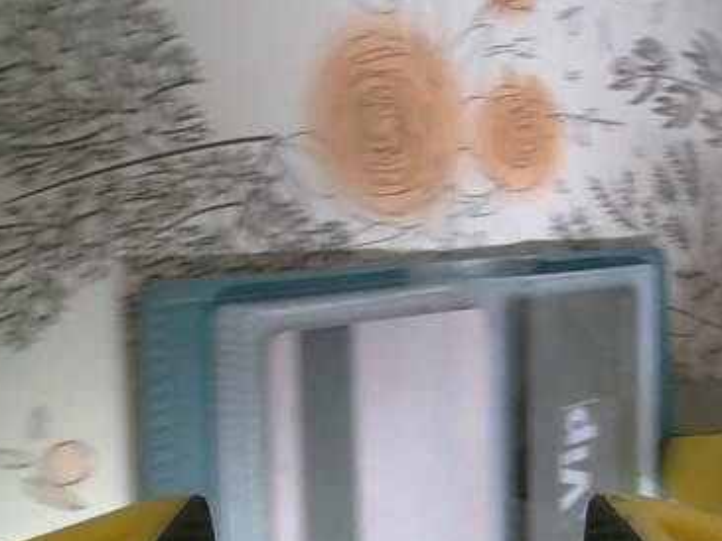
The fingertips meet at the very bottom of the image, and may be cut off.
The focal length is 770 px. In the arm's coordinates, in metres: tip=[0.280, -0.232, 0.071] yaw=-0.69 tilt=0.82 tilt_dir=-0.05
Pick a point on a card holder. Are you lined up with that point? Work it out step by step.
Card holder: pixel (170, 405)
Going straight down, the gripper lands at: (208, 453)
Offset right in the picture ~ -0.004 m
Offset up in the picture ~ 0.008 m
Picture right, in the arm's axes = (cos(yaw), sin(yaw)) = (cos(-0.69), sin(-0.69)) = (0.771, -0.637)
Picture up, in the arm's axes = (-sin(yaw), cos(yaw)) = (0.637, 0.771)
Move = offset right * picture right + offset up * picture up = -0.004 * (0.771, -0.637) + 0.008 * (0.637, 0.771) = (0.002, 0.009) m
Target = tip + move = (0.280, -0.232) + (0.002, 0.009) = (0.282, -0.223) m
Distance to move = sqrt(0.002**2 + 0.009**2) = 0.009 m
Lined up (within 0.02 m)? 0.009 < 0.02, so yes
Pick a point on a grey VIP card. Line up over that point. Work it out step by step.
Grey VIP card: pixel (575, 429)
Going straight down, the gripper lands at: (208, 453)
Offset right in the picture ~ 0.097 m
Offset up in the picture ~ -0.011 m (as if seen from straight overhead; perspective puts the point's pixel above the landing spot)
Picture right, in the arm's axes = (cos(yaw), sin(yaw)) = (cos(-0.69), sin(-0.69)) = (0.771, -0.637)
Picture up, in the arm's axes = (-sin(yaw), cos(yaw)) = (0.637, 0.771)
Move = offset right * picture right + offset up * picture up = 0.097 * (0.771, -0.637) + (-0.011) * (0.637, 0.771) = (0.068, -0.070) m
Target = tip + move = (0.280, -0.232) + (0.068, -0.070) = (0.348, -0.302) m
Distance to move = sqrt(0.068**2 + (-0.070)**2) = 0.098 m
Lined up already (within 0.02 m)? 0.098 >= 0.02, so no
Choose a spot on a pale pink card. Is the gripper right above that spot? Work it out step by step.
Pale pink card: pixel (409, 466)
Going straight down, the gripper lands at: (208, 453)
Offset right in the picture ~ 0.042 m
Offset up in the picture ~ -0.010 m
Picture right, in the arm's axes = (cos(yaw), sin(yaw)) = (cos(-0.69), sin(-0.69)) = (0.771, -0.637)
Picture up, in the arm's axes = (-sin(yaw), cos(yaw)) = (0.637, 0.771)
Move = offset right * picture right + offset up * picture up = 0.042 * (0.771, -0.637) + (-0.010) * (0.637, 0.771) = (0.026, -0.034) m
Target = tip + move = (0.280, -0.232) + (0.026, -0.034) = (0.306, -0.266) m
Distance to move = sqrt(0.026**2 + (-0.034)**2) = 0.043 m
Lined up (within 0.02 m)? 0.043 >= 0.02, so no
